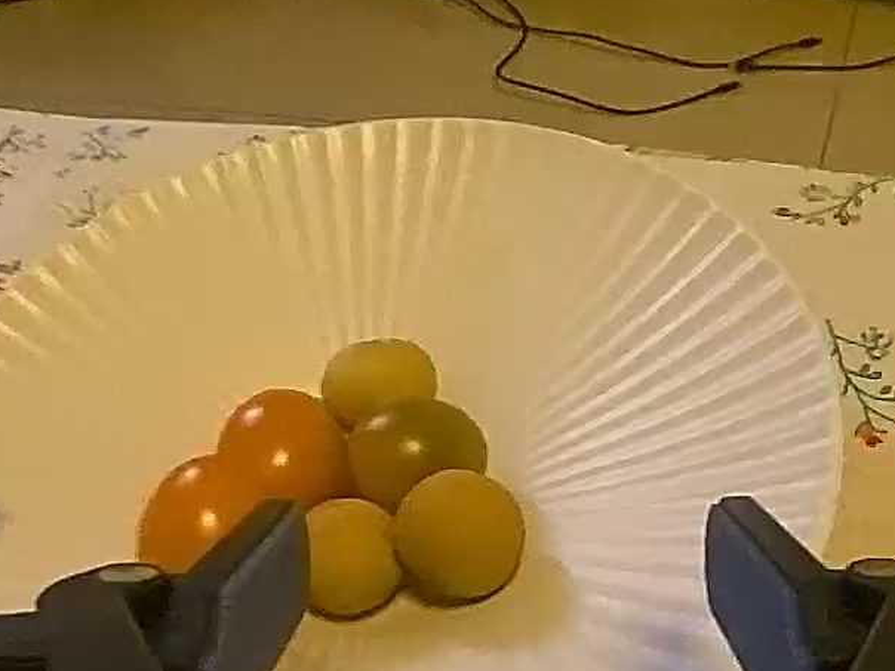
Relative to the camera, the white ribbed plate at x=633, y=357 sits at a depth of 26.0 centimeters.
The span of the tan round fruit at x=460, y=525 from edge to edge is 2.7 centimeters.
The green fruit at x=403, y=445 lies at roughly 23.9 centimeters from the camera.
